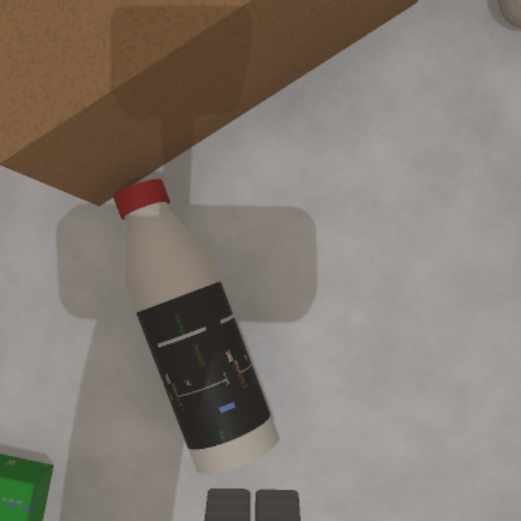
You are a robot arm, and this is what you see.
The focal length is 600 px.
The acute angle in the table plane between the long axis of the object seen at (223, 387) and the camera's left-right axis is 70°.
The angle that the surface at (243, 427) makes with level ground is 26°.
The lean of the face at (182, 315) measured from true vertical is 86°.
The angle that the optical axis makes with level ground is 89°.
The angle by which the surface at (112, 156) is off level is 90°.
